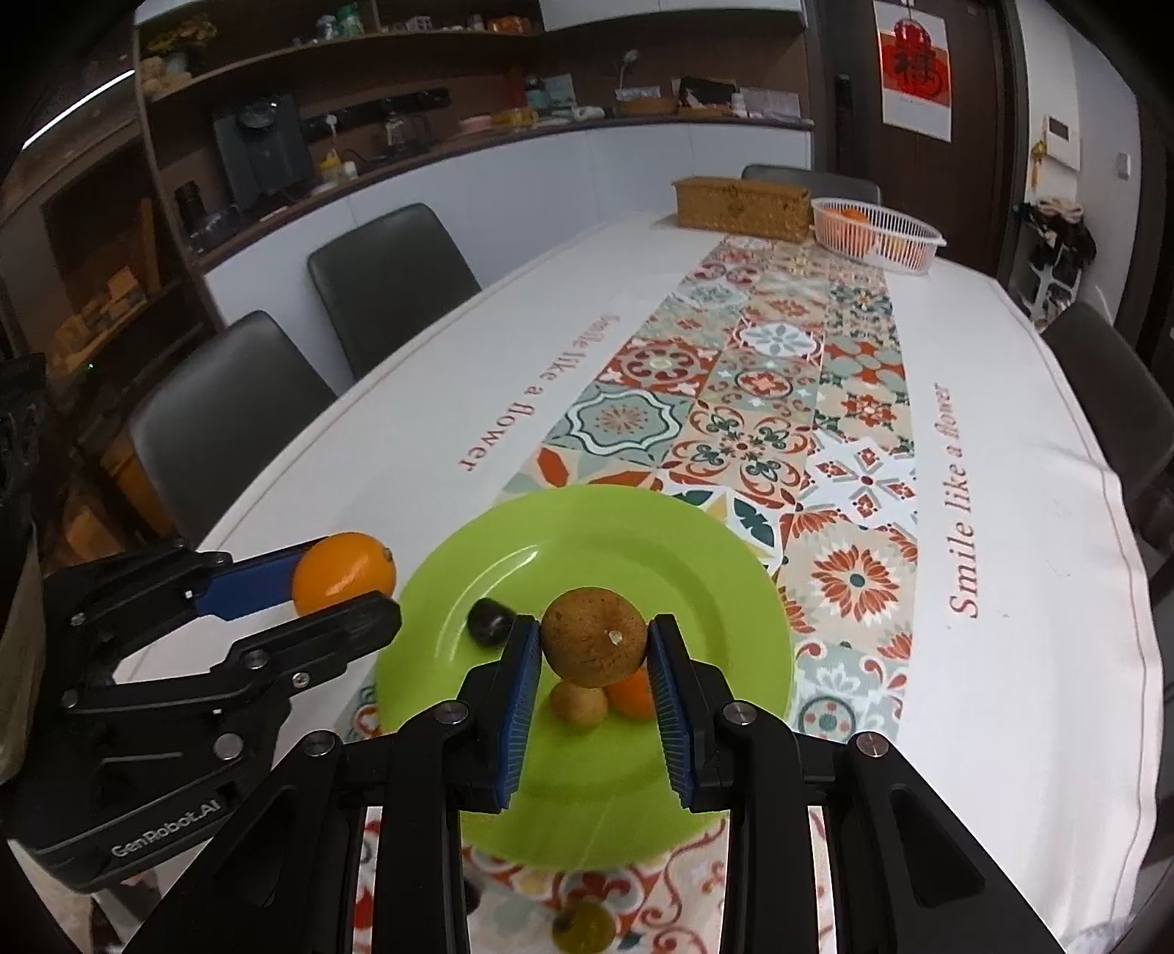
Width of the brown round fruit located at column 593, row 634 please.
Around 0.026 meters, I'd say.
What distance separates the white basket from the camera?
The depth is 0.538 meters.
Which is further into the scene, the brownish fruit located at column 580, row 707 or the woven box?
I'd go with the woven box.
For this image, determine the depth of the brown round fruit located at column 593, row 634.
Around 0.105 meters.
